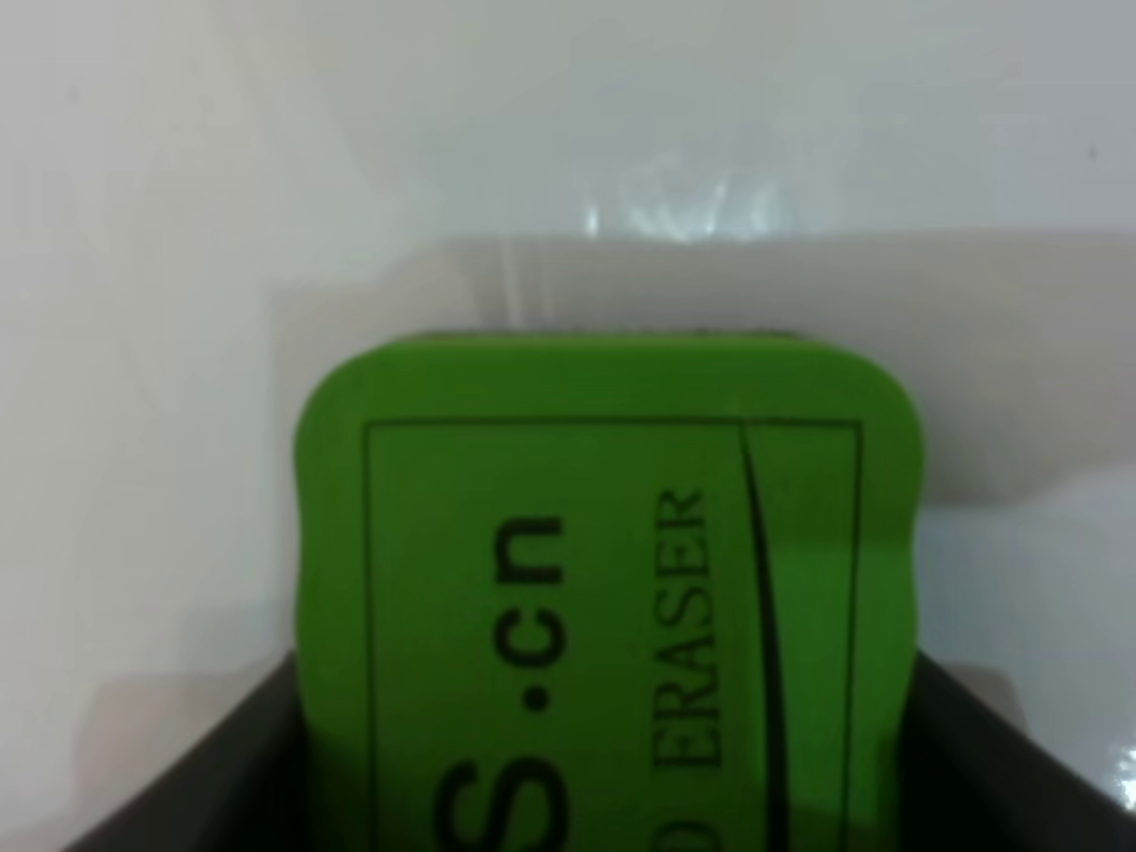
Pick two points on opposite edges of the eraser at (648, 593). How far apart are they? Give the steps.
True size ≈ 5.5 cm
Edges: (297, 593), (913, 593)
Size in the image = 913 − 297 = 616 px
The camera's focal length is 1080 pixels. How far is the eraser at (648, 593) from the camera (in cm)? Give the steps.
Depth = focal length × true size ÷ size in the image = 1080 × 5.5 ÷ 616 = 9.6 cm
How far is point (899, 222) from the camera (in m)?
0.120
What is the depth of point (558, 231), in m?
0.121
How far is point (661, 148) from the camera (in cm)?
11.9
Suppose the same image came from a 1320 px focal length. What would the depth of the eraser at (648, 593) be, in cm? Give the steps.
Depth = focal length × true size ÷ size in the image = 1320 × 5.5 ÷ 616 = 11.8 cm
